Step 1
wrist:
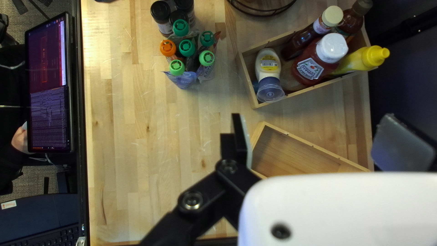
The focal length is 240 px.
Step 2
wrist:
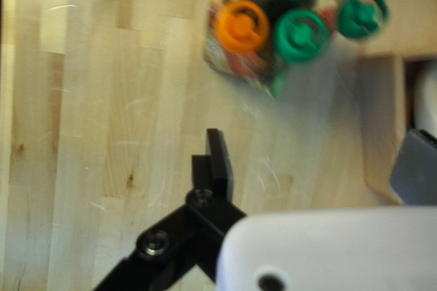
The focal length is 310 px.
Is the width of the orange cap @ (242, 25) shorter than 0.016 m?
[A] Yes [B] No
B
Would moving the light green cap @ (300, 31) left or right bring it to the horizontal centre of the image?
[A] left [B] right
A
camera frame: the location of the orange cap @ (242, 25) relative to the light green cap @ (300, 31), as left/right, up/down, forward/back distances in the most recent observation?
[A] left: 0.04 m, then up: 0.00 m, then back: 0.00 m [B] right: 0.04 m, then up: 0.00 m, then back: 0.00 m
A
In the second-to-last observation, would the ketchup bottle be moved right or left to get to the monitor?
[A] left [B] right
A
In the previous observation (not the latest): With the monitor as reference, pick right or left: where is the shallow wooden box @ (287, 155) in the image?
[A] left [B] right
B
